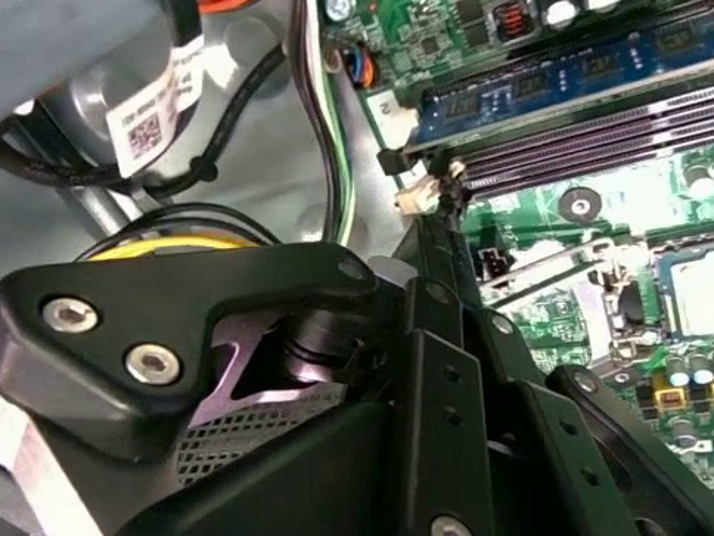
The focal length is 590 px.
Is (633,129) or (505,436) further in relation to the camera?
(633,129)

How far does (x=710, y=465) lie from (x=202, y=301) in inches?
8.89

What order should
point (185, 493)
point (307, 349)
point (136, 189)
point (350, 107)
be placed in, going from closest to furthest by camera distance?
point (185, 493) → point (307, 349) → point (350, 107) → point (136, 189)

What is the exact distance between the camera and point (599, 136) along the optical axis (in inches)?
5.74

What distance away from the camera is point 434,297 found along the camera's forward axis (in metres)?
0.119

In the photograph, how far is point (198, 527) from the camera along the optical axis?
58 mm

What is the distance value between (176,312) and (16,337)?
0.020 meters

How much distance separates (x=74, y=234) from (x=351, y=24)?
0.389 feet

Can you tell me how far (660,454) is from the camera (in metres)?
0.101

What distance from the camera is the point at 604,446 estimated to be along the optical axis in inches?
4.20

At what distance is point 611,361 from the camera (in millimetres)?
196

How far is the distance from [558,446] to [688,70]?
75mm

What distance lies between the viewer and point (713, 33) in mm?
112

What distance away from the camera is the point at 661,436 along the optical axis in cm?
21.7

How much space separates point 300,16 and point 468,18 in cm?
4.0

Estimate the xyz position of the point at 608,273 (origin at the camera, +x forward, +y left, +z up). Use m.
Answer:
(0.174, -0.077, -0.002)

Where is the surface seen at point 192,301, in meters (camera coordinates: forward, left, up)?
(0.086, 0.024, -0.005)

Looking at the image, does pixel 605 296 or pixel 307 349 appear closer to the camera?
pixel 307 349

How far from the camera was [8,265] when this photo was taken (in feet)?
0.579

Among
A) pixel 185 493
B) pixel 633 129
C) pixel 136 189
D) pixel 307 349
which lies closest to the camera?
pixel 185 493

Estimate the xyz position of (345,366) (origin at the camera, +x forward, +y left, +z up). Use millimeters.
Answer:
(112, 2, -19)

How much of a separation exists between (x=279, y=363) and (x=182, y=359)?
0.036 metres

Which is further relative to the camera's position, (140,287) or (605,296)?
(605,296)
